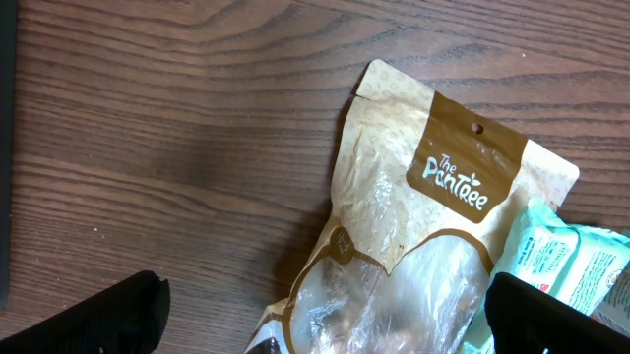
> quick check: the teal wipes pack left or right of the tool tip
Right.
> How much more must the gripper move forward for its fingers to be level with the tan Pantree snack bag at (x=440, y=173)?
9.4 centimetres.
> Give the lateral move that would center the gripper on the tan Pantree snack bag.
Right by 7.2 centimetres.
> if the hand moves 10 centimetres straight ahead, does it still fall short of the teal wipes pack
(yes/no)
No.
